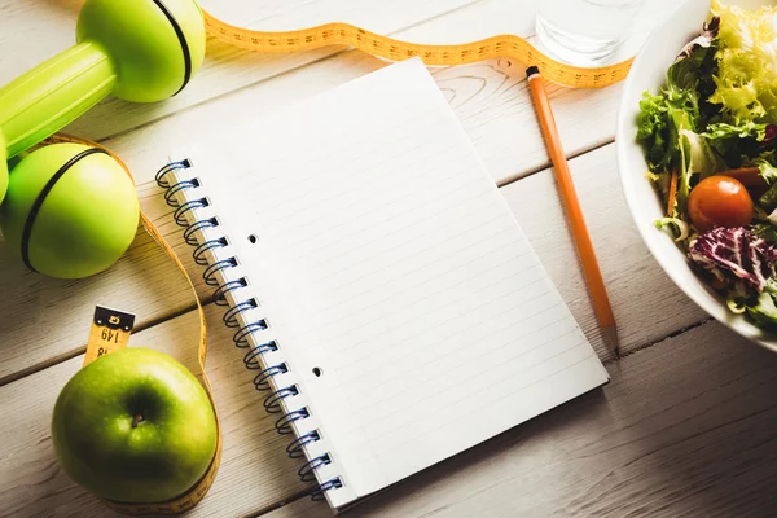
Operator: More than 0.081 m wide: is that true of the notebook?
Robot: yes
Operator: need width of the green apple
Robot: 0.077 m or so.
Operator: How far are the green apple @ x=135, y=427 and the orange pencil @ x=573, y=209 from each other?
Robot: It's about 0.260 m.
Operator: In the real world, how wide is the cherry tomato?
Robot: Looks like 0.031 m.
Operator: Judging by the image, how wide do you think the orange pencil is?
Robot: Probably around 0.007 m.
Operator: How far does the measuring tape @ x=416, y=49 sit from the cherry tomato @ x=719, y=203?
Robot: I'd say 0.198 m.
